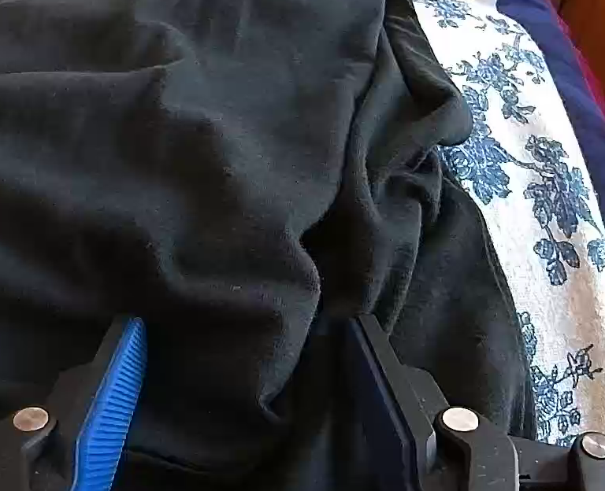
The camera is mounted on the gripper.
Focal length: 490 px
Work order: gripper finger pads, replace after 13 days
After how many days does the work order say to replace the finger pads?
It says to replace them after 13 days.
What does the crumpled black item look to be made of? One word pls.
fabric
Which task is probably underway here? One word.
folding
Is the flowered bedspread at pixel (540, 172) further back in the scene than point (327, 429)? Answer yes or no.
Yes.
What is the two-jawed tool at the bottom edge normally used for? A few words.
gripping and holding things
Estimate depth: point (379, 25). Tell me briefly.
172 mm or so.
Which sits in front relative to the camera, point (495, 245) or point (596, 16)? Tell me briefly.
Point (495, 245) is the nearer one.
